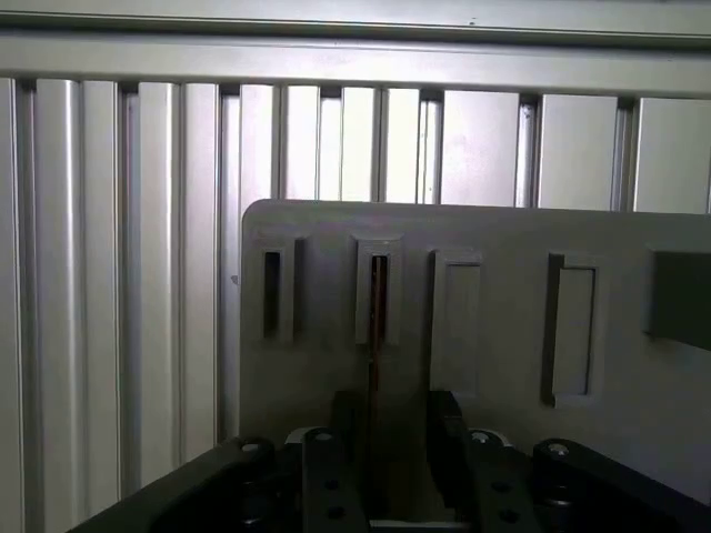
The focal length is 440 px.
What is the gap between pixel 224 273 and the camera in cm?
17.5

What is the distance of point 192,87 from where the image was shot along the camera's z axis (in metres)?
0.170

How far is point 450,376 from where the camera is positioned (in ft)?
0.539

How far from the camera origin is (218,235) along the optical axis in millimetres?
173

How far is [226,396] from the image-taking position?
17.8 cm

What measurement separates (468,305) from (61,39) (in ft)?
0.614

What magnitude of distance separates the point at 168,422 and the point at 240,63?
0.146 meters

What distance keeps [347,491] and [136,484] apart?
0.137 metres

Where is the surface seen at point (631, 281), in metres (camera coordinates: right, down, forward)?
(0.107, 0.004, 0.168)

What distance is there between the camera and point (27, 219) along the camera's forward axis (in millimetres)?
173

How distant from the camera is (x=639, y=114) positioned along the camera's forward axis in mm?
173

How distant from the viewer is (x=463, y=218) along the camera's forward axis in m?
0.166

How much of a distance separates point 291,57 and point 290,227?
0.220 ft

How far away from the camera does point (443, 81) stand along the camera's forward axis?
0.171 metres

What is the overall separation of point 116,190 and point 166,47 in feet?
0.194

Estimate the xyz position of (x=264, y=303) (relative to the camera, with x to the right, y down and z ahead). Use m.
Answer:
(-0.032, 0.011, 0.152)

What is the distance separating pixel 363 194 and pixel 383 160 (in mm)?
16

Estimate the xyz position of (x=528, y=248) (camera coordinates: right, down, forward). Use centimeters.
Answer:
(6.5, -0.9, 16.7)
